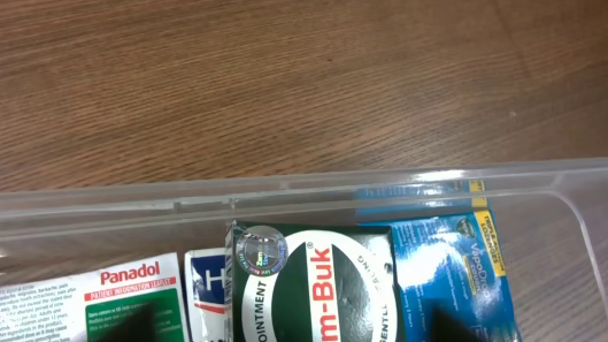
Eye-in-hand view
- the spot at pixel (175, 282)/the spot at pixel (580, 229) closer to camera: The spot at pixel (175, 282)
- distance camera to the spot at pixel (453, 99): 10.3in
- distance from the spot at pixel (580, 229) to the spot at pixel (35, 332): 12.7in
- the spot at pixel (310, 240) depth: 5.3in
